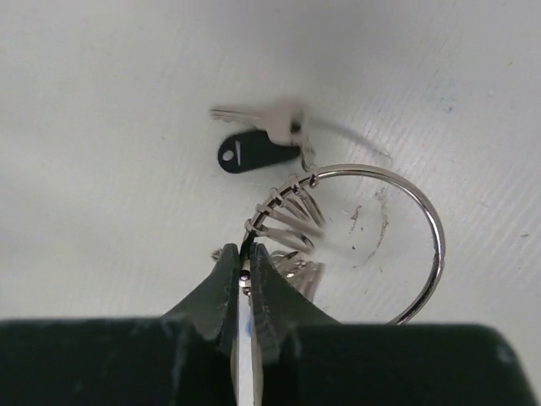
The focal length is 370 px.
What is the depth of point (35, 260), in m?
0.242
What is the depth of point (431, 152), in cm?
18.2
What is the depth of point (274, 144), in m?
0.192
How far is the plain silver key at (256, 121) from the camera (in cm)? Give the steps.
Real span ≈ 4.2 cm
Edges: (226, 121), (305, 121)
Apparent span = 305 - 226 = 79 px
Depth = focal length * real span / apparent span = 370 * 4.2 / 79 = 19.7 cm
